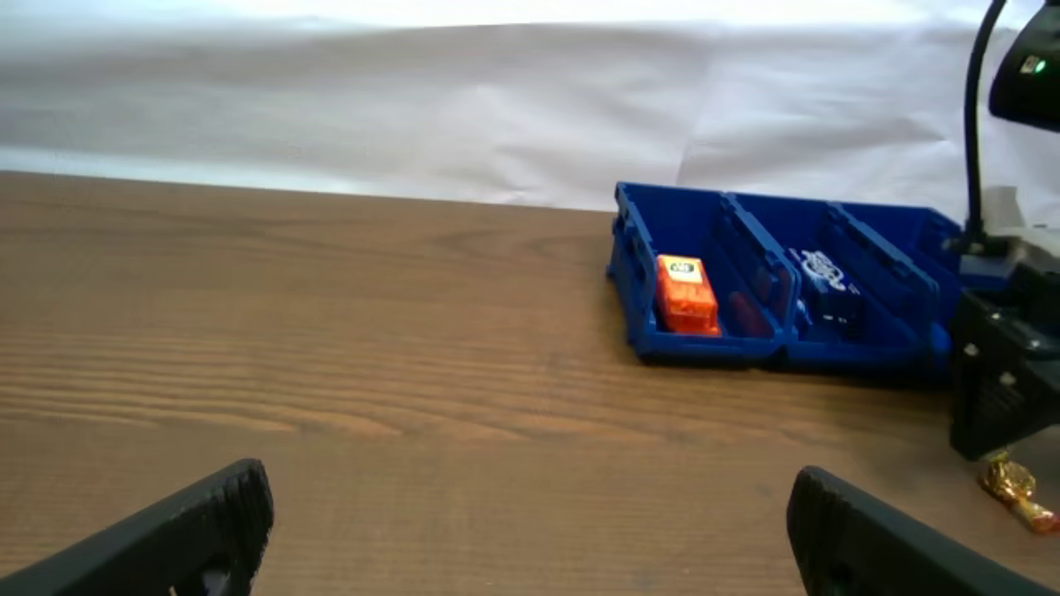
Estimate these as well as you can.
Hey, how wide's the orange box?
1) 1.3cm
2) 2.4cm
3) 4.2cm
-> 3
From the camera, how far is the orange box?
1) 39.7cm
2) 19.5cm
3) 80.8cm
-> 1
